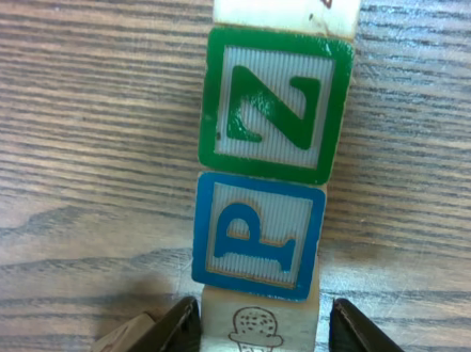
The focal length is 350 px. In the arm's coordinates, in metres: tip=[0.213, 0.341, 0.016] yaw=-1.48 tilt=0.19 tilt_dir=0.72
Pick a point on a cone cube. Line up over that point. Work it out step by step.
Cone cube: at (257, 333)
Going straight down, the gripper lands at: (262, 317)
Offset right in the picture: about 0.000 m
Offset up in the picture: about -0.002 m
Picture right, in the arm's axes = (cos(yaw), sin(yaw)) = (cos(-1.48), sin(-1.48)) = (0.091, -0.996)
Picture up, in the arm's axes = (-sin(yaw), cos(yaw)) = (0.996, 0.091)
Move = offset right * picture right + offset up * picture up = 0.000 * (0.091, -0.996) + (-0.002) * (0.996, 0.091) = (-0.002, 0.000) m
Target = tip + move = (0.213, 0.341) + (-0.002, 0.000) = (0.211, 0.341) m
Distance to move = sqrt((-0.002)^2 + 0.000^2) = 0.002 m
Already lined up (within 0.02 m)? 0.002 < 0.02, so yes
